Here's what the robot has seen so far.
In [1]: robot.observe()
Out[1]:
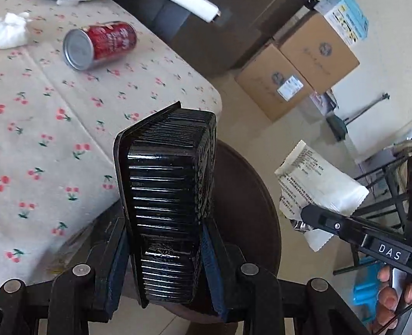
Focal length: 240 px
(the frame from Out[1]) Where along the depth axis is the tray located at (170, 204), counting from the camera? 102 millimeters
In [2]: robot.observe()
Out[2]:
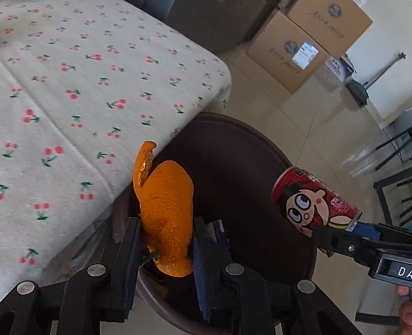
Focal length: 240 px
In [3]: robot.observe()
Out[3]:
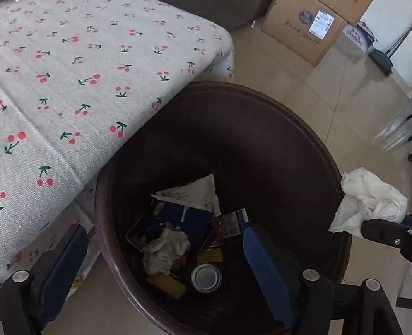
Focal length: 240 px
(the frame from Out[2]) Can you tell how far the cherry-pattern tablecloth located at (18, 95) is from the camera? 151 millimeters
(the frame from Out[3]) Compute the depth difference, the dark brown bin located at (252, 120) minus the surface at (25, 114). 140 millimeters
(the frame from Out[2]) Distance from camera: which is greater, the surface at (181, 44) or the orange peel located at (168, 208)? the surface at (181, 44)
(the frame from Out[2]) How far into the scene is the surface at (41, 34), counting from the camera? 199 millimeters
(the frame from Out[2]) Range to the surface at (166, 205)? 111 millimeters
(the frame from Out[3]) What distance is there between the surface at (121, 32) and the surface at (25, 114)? 142 millimeters
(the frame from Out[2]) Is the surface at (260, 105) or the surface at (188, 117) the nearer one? the surface at (188, 117)
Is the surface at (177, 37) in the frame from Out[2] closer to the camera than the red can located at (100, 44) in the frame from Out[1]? no
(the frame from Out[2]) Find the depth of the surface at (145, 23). 303 millimeters
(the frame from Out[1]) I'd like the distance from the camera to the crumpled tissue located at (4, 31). 156 millimeters
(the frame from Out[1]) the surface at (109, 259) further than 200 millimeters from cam no
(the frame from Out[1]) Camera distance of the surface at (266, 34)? 1075 millimeters
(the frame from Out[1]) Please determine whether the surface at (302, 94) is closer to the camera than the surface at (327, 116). yes
